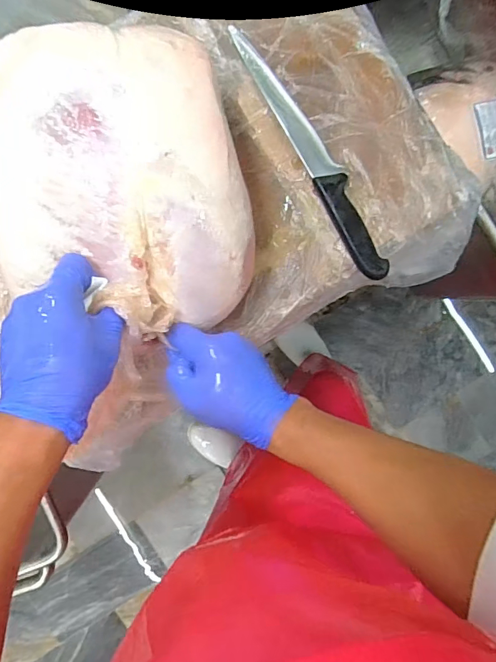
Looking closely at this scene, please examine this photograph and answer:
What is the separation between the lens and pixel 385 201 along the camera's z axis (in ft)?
1.706

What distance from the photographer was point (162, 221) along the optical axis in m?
0.377

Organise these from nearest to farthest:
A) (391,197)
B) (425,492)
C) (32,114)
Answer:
(425,492), (32,114), (391,197)

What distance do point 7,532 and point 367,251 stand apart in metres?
0.427

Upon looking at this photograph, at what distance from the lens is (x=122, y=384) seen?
40.1 cm

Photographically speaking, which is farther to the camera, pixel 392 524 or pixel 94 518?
pixel 94 518

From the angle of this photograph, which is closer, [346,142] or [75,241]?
[75,241]

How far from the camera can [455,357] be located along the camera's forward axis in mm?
1262

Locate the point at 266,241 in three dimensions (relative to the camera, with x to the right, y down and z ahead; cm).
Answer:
(2.3, -10.8, 53.6)

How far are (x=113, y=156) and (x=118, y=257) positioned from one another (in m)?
0.081

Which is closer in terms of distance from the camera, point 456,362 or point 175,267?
point 175,267

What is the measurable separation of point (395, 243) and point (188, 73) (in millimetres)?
289

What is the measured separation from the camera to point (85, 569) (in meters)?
1.303

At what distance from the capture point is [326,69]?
1.697ft

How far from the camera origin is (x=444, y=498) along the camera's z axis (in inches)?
12.15

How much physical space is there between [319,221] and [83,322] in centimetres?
31.1

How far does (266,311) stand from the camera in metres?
0.532

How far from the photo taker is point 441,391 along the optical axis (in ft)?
4.161

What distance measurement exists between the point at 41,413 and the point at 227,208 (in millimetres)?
224

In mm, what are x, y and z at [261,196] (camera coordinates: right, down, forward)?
(16, -160, 527)

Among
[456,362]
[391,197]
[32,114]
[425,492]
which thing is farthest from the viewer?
[456,362]

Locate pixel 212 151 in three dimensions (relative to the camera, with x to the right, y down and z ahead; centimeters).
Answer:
(-3.0, -15.5, 38.3)

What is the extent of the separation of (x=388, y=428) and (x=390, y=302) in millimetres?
359
